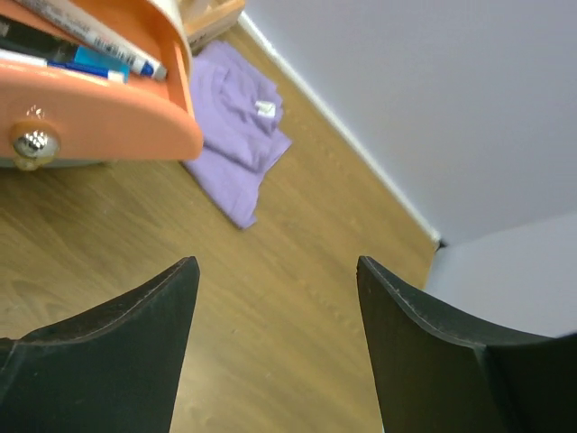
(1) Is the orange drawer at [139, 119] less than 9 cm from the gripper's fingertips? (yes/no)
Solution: no
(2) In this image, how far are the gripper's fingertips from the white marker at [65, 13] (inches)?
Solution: approx. 8.9 in
